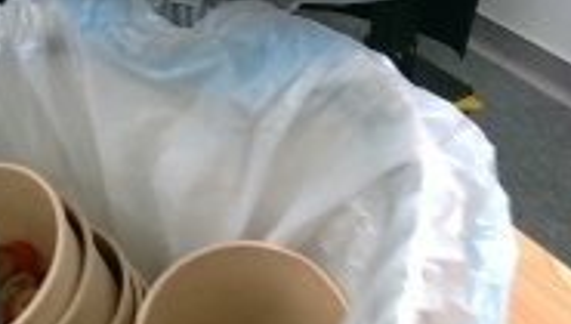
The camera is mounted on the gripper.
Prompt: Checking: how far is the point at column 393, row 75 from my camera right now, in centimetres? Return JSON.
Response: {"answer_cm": 21.0}

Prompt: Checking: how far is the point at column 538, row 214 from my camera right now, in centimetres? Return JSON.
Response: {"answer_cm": 137.3}

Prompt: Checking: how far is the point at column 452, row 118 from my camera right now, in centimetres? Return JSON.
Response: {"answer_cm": 19.7}

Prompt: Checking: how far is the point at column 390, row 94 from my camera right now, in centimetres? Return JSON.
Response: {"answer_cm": 20.3}

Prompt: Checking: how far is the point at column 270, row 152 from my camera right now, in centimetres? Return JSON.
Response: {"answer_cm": 22.8}

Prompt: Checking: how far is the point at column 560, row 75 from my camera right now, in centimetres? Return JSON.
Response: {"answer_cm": 166.1}

